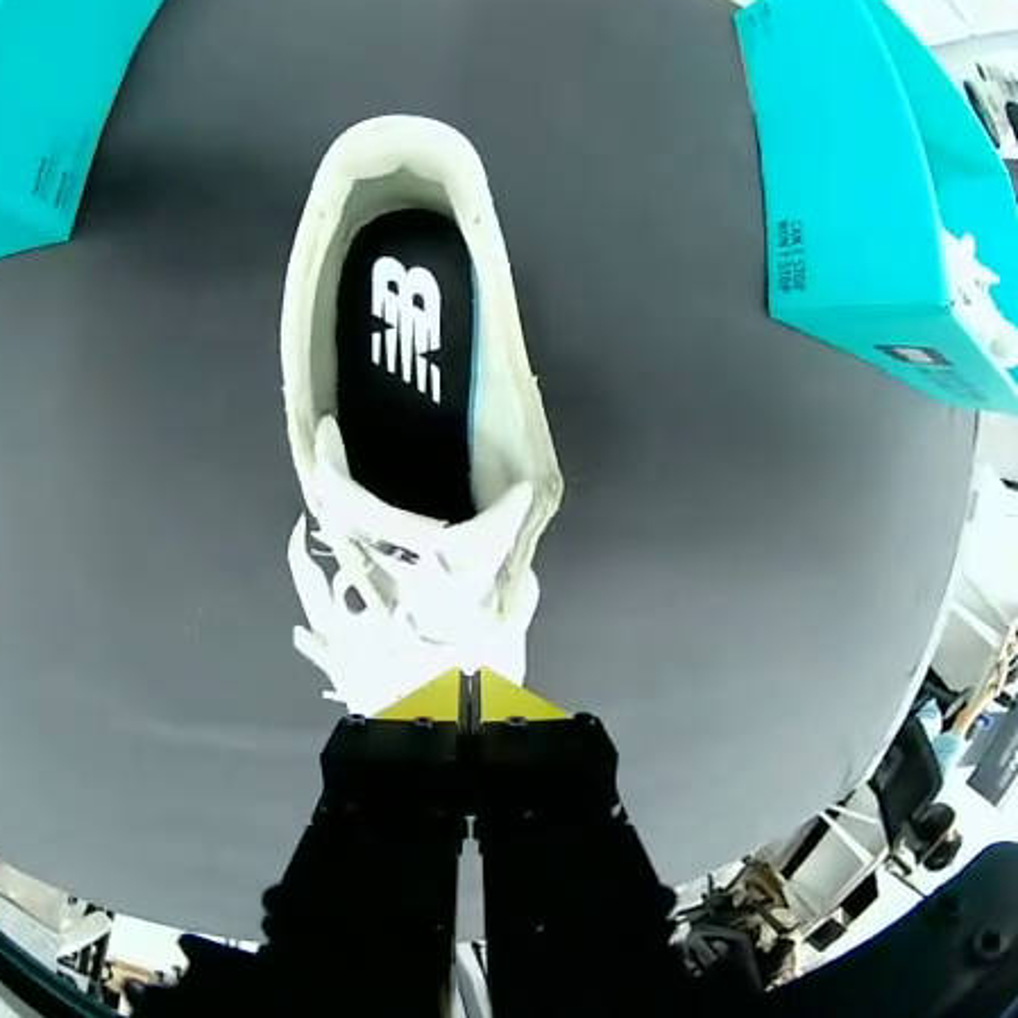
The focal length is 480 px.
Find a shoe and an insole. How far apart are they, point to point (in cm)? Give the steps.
Shoe: pixel (425, 459), depth ≈ 19.8 cm
Insole: pixel (404, 289), depth ≈ 17.5 cm
Difference in the image plane ≈ 6.7 cm
Depth difference = 19.8 - 17.5 = 2.3 cm
Distance = sqrt(difference in the image plane^2 + depth difference^2) = sqrt(6.7^2 + 2.3^2) = 7.1 cm
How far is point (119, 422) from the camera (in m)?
0.19
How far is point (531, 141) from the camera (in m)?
0.21
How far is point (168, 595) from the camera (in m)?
0.22
